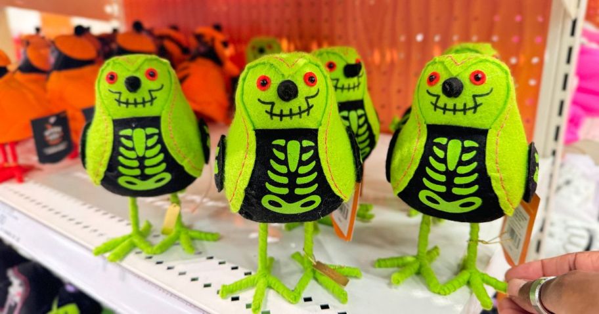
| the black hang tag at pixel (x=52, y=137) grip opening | 1.5 inches |
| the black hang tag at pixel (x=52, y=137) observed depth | 22.6 inches |
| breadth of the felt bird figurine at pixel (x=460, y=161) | 3.8 inches |
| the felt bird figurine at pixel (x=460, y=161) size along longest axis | 6.1 inches |
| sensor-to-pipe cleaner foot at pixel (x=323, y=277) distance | 15.2 inches |
